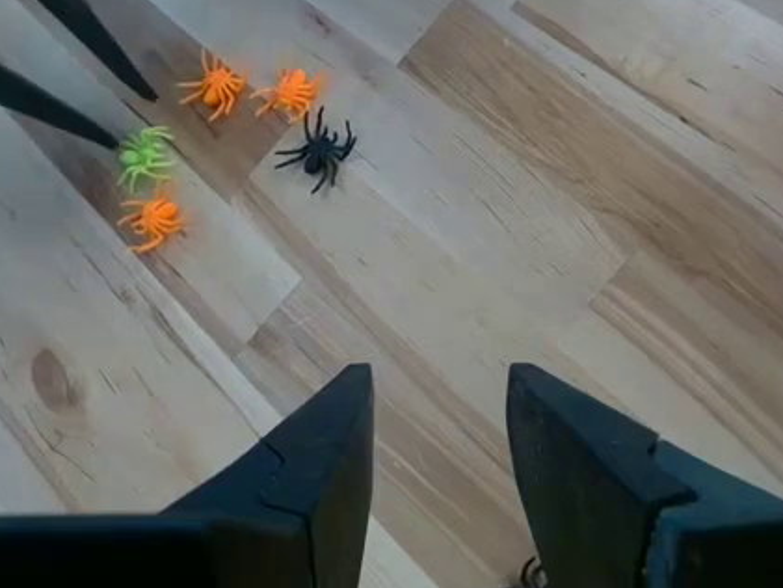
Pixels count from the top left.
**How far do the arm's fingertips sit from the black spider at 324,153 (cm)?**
15.8 cm

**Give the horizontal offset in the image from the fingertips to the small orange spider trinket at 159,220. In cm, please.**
left by 11.1 cm

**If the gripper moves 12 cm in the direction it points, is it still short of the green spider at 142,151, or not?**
yep

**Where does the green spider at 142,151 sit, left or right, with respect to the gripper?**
left

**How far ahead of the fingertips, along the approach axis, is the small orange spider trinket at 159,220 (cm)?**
15.8 cm

